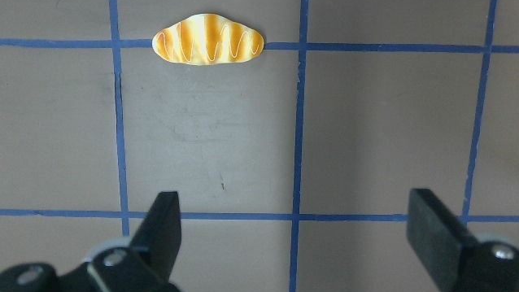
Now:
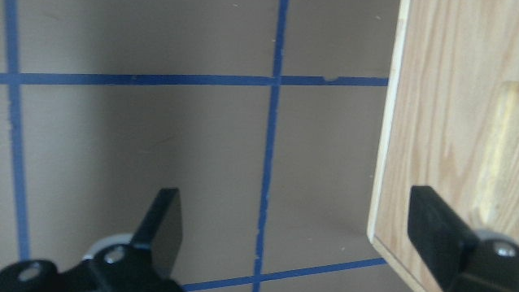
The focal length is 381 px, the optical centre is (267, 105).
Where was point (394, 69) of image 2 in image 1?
out of view
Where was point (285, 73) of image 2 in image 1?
[495, 43]
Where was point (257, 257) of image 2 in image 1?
[466, 199]
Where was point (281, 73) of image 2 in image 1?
[492, 43]
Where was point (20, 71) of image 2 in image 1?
[307, 41]
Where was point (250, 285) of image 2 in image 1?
hidden
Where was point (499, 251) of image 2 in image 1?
on the gripper
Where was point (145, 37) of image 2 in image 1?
[390, 16]
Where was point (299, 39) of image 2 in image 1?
[508, 14]
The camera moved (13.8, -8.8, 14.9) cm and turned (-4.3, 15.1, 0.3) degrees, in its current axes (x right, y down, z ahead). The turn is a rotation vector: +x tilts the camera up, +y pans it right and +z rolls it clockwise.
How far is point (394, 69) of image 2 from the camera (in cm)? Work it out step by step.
Same point in image 1: out of view, so can't triangulate
Depth by eye ≈ 42.1 cm
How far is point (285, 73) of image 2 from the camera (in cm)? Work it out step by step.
Same point in image 1: (495, 43)
Lens distortion: small
With the camera's turn undone = (495, 43) rotated by (4.3, -15.1, -0.3) degrees = (377, 21)
Disparity in x = 377 - 285 = 92 px
Pixels from centre = 377 - 267 = 110 px
Depth = (focal length * move right - pixels from centre * move ahead) / disparity = (381 * 13.8 - 110 * 14.9) / 92 = (5257.8 - 1639) / 92 = 3618.8 / 92 = 39.3 cm
